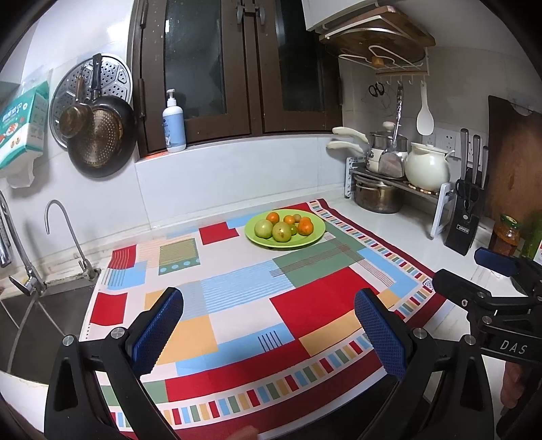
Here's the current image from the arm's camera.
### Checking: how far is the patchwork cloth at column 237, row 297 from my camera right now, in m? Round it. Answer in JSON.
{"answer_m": 0.37}

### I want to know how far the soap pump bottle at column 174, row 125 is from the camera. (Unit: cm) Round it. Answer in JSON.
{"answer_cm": 48}

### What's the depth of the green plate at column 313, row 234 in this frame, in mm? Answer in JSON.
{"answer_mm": 532}

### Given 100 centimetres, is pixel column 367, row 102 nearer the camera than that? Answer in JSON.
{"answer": true}

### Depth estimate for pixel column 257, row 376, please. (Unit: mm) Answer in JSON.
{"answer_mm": 229}

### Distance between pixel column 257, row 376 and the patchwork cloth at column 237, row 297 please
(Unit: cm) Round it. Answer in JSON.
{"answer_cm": 16}

